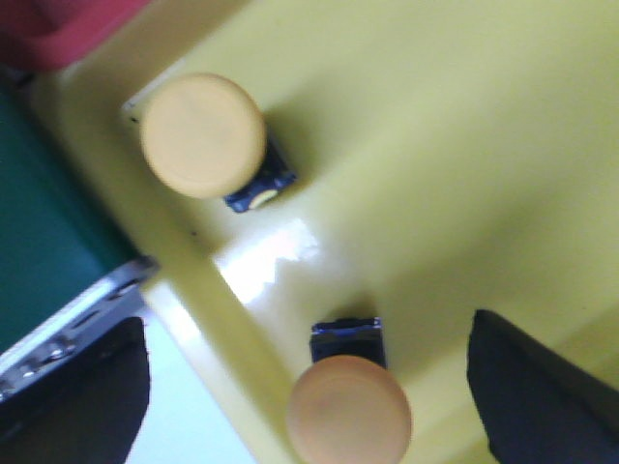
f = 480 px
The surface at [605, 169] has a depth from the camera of 0.210 metres.
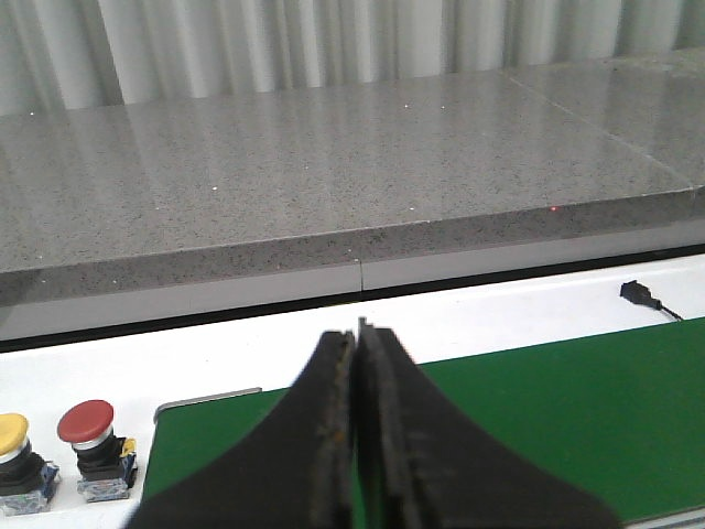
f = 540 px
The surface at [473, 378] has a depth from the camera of 0.407 metres.
